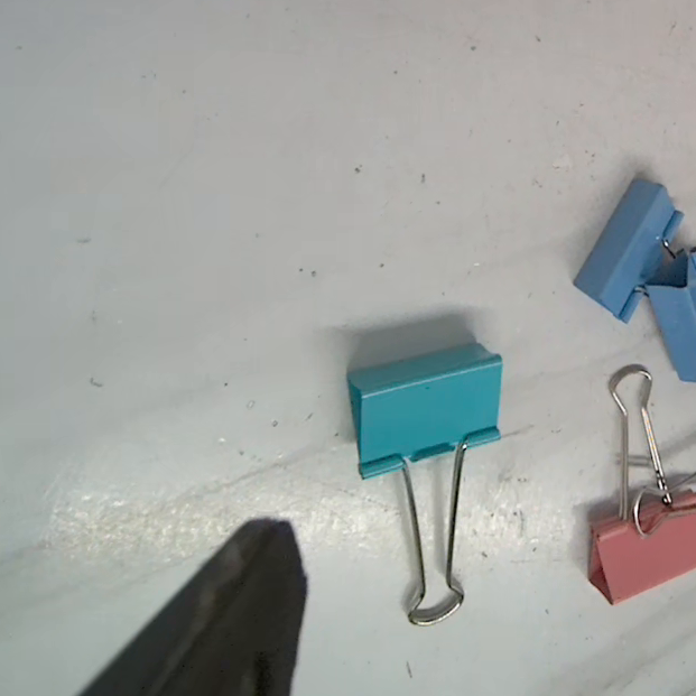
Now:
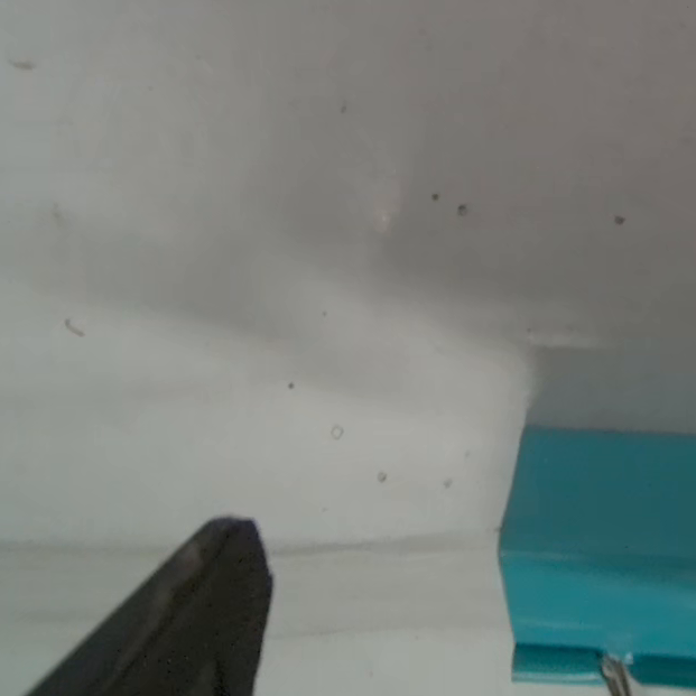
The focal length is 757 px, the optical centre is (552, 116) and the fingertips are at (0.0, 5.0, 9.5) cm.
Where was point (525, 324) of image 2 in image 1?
[342, 322]
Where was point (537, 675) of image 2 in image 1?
[373, 473]
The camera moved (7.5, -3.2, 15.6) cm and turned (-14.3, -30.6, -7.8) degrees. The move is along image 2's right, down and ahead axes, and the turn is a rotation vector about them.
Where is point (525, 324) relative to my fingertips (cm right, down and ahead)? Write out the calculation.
In image 1: (342, 322)
Lens distortion: small
Corrected for the turn = (342, 322) rotated by (14.3, 30.6, 7.8) degrees = (745, 122)
Parallax in x = 745 - 525 = 220 px
Pixels from centre = 745 - 552 = 193 px
Depth = (focal length * move right - pixels from centre * move ahead) / parallax = (757 * 7.5 - 193 * 15.6) / 220 = (5677.5 - 3010.8) / 220 = 2666.7 / 220 = 12.1 cm
Right of the camera ~ -0.4 cm
Down from the camera ~ 3.1 cm
From the fingertips = (right, down, depth) - fingertips = (-0.4, 3.1, 12.1) - (0.0, 5.0, 9.5) = (-0.4, -1.9, 2.6) cm
Between the fingers? no
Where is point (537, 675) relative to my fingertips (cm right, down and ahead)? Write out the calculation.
In image 1: (373, 473)
Lens distortion: small
Corrected for the turn = (373, 473) rotated by (14.3, 30.6, 7.8) degrees = (754, 263)
Parallax in y = 263 - 675 = -412 px
Pixels from centre = 263 - 116 = 147 px
Depth = (focal length * move down - pixels from centre * move ahead) / parallax = (757 * (-3.2) - 147 * 15.6) / (-412) = (-2422.4 - 2293.2) / (-412) = -4715.6 / (-412) = 11.4 cm
Right of the camera ~ -0.2 cm
Down from the camera ~ 7.9 cm
From the fingertips = (right, down, depth) - fingertips = (-0.2, 7.9, 11.4) - (0.0, 5.0, 9.5) = (-0.2, 2.9, 1.9) cm
Between the fingers? no
